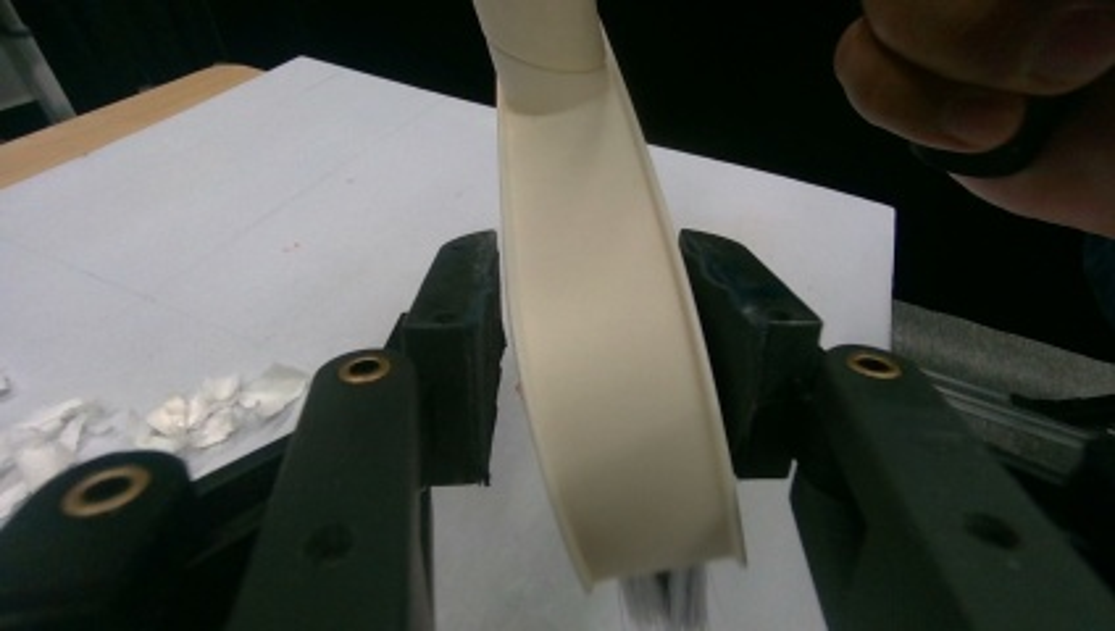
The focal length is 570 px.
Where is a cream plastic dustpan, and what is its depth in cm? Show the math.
Pixel: (606, 327)
Edge pixels: (508, 300), (680, 262)
Size in the image = √((680 − 508)² + (300 − 262)²) = 176 px
Real size ≈ 2.5 cm
Distance from the camera = focal length × real size ÷ size in the image = 570 × 2.5 ÷ 176 = 8.1 cm
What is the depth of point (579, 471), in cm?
7.4
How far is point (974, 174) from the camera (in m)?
0.12
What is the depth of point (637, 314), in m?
0.08
